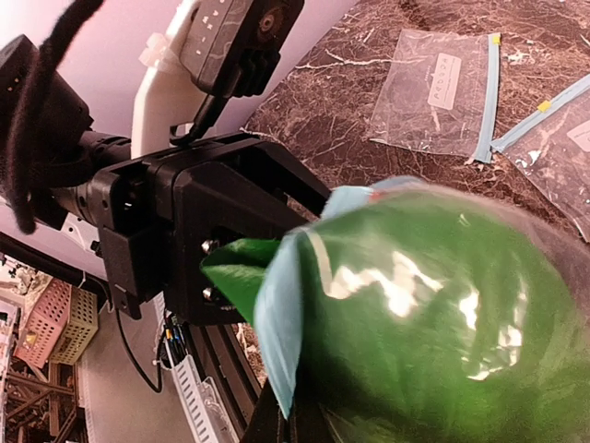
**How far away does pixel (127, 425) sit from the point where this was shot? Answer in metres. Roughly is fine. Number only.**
0.41

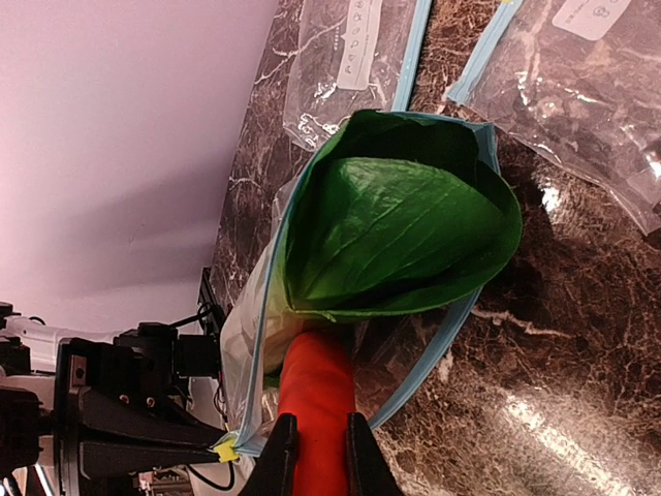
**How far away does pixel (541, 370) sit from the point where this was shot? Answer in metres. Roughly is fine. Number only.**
0.12

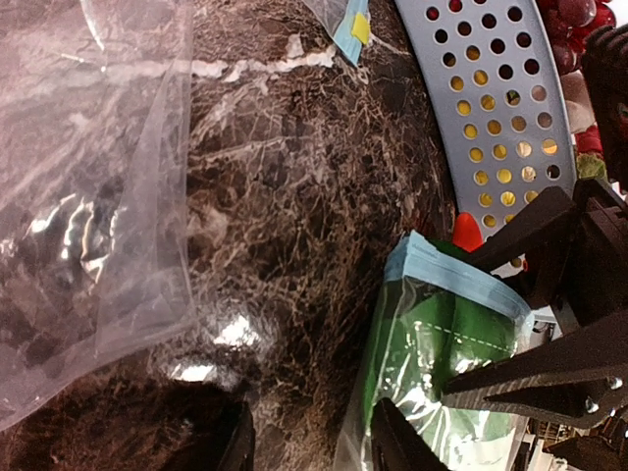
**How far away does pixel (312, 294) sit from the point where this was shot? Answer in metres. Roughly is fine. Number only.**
0.12

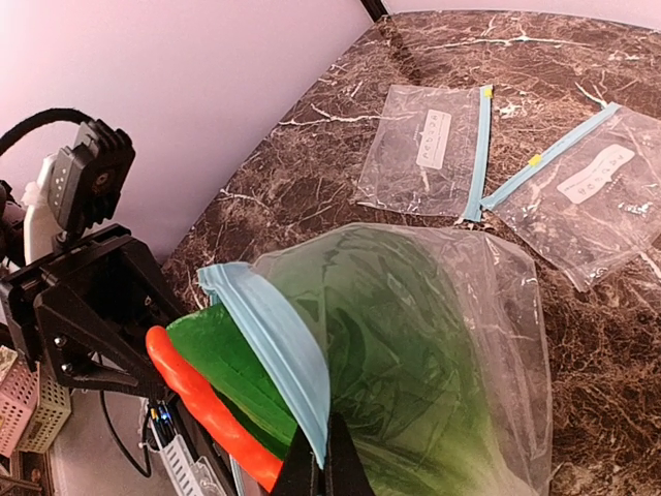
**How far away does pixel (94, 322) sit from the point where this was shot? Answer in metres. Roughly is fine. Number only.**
0.15

